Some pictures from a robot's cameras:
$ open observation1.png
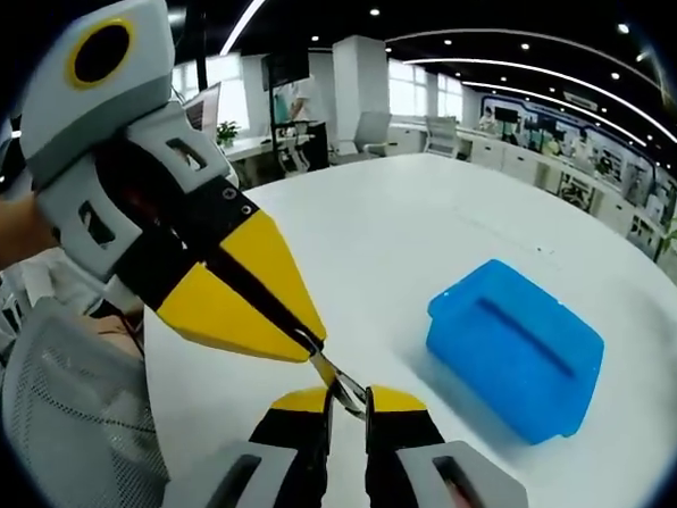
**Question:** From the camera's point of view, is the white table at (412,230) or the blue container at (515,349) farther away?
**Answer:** the white table

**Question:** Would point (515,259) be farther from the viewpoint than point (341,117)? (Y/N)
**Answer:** N

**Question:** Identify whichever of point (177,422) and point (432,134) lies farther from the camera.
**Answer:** point (432,134)

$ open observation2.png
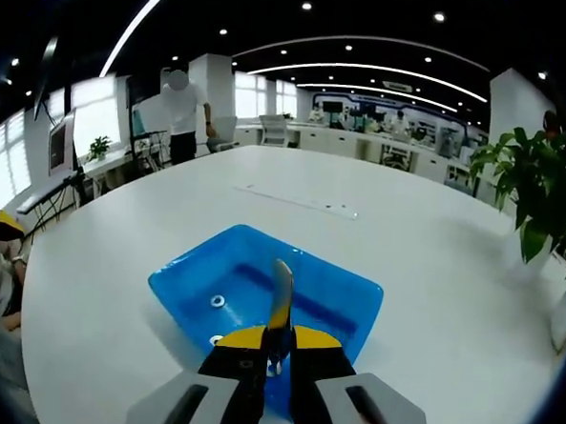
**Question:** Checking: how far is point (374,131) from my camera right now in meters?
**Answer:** 4.34 metres

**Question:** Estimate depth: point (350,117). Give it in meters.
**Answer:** 4.69 metres

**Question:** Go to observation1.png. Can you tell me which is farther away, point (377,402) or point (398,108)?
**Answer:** point (398,108)

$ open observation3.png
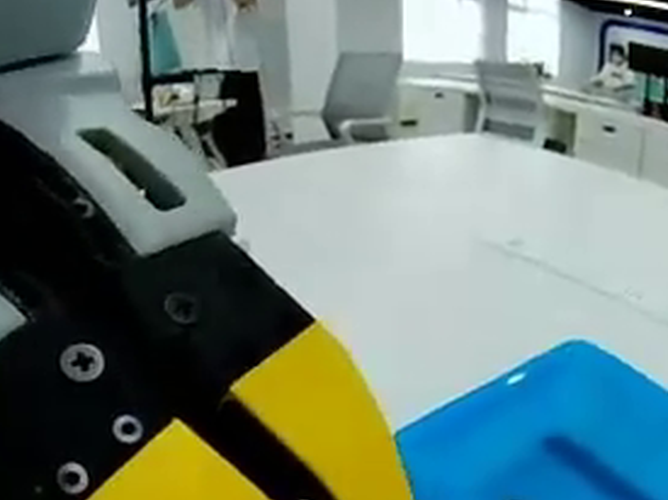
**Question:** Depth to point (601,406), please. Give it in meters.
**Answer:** 0.20 metres

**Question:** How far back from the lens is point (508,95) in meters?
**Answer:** 2.59 metres

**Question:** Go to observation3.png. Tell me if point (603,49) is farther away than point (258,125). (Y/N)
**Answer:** Y

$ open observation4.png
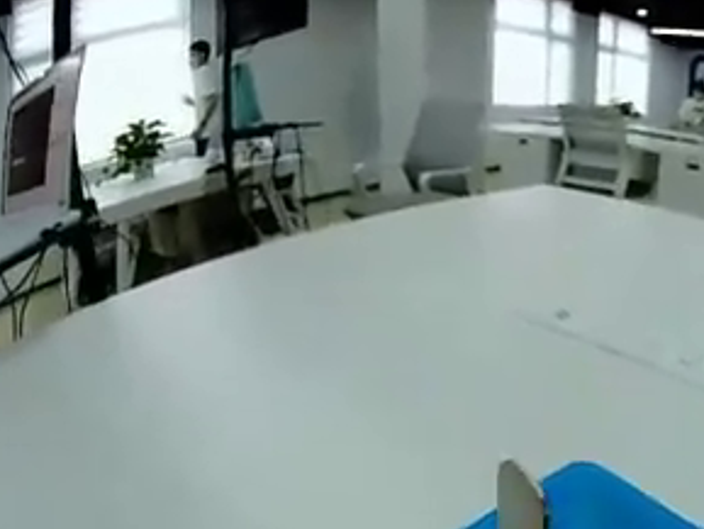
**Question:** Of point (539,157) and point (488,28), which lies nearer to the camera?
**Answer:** point (539,157)

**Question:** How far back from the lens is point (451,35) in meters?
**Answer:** 3.55 metres

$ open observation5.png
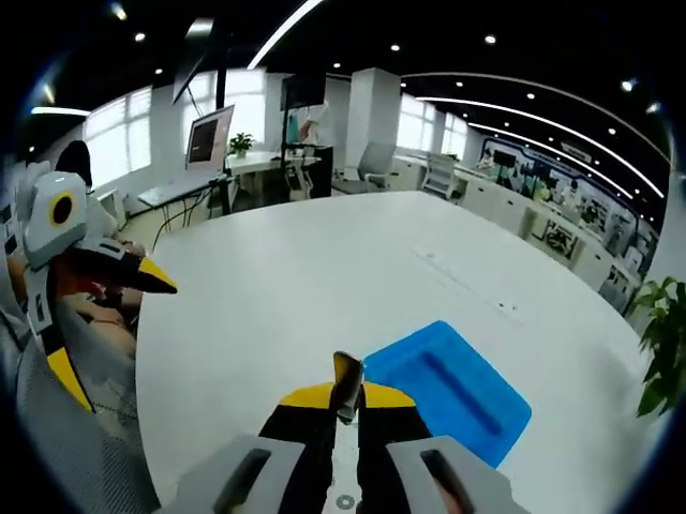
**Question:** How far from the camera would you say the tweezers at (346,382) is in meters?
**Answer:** 0.09 metres

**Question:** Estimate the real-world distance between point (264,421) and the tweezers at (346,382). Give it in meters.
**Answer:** 0.16 metres

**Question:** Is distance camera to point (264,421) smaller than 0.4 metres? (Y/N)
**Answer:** Y

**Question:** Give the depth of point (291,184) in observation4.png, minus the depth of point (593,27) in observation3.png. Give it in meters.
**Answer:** -3.00 metres

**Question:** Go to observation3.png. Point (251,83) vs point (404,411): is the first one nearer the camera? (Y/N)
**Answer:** N

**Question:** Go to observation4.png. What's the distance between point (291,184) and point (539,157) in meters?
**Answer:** 1.49 metres

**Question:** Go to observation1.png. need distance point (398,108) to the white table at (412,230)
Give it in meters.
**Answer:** 5.02 metres

